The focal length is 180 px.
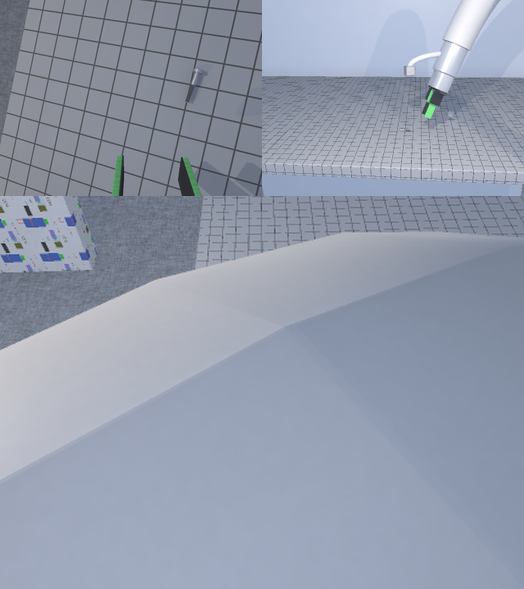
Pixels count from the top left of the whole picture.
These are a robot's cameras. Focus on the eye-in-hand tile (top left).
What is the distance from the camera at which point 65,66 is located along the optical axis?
0.17m

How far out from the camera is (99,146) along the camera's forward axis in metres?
0.17

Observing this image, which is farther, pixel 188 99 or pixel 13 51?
pixel 13 51

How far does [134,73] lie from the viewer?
161mm

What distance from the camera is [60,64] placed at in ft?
0.57

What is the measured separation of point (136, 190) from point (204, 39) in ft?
0.46

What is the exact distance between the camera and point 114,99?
165 mm

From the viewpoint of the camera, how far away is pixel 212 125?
0.495 feet

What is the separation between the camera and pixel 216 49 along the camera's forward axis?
14.9cm

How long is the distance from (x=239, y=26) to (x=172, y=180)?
0.14 metres

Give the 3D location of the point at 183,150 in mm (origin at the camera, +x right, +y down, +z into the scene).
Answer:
(43, 44, 155)

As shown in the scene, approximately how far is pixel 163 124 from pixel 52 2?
157 millimetres

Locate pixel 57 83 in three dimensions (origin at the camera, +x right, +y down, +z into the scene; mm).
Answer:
(-71, -14, 175)

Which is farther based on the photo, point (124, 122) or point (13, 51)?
point (13, 51)

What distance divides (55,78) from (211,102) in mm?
142

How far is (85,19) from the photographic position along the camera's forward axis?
16.9 cm

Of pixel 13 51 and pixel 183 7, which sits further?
pixel 13 51
